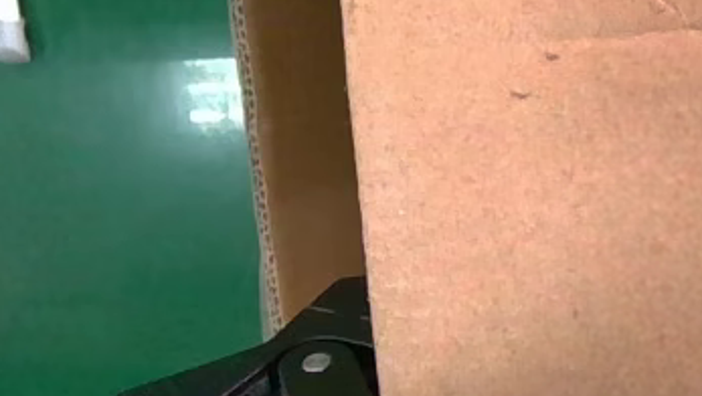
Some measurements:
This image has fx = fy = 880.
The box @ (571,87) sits 10.6 cm from the camera.
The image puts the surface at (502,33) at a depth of 10.7 cm.
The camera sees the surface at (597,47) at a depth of 10.4 cm.
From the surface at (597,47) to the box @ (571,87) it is 0.6 cm.
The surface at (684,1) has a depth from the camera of 9.9 cm.
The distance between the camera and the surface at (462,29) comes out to 10.8 cm.
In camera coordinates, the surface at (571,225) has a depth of 11.0 cm.
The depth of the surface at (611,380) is 11.3 cm.
